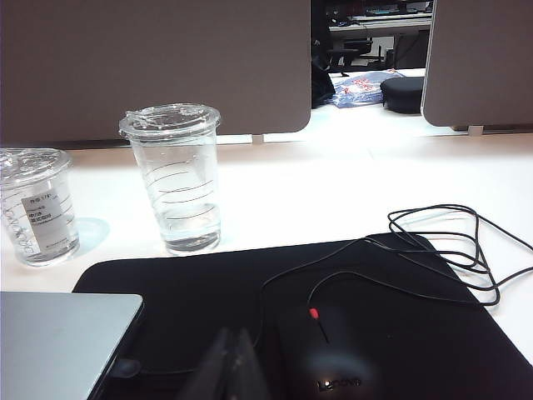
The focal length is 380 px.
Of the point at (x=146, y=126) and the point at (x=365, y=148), the point at (x=365, y=148) is lower.
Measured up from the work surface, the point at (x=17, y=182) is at 10.4 centimetres.
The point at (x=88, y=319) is 2.8 centimetres above the work surface.
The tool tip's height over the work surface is 16.6 centimetres.
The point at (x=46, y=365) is 2.8 centimetres above the work surface.
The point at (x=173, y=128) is 14.4 centimetres above the work surface.
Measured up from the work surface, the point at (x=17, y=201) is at 8.4 centimetres.
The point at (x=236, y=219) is 0.0 centimetres above the work surface.
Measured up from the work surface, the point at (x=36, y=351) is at 2.8 centimetres.
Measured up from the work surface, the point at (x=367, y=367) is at 3.2 centimetres.
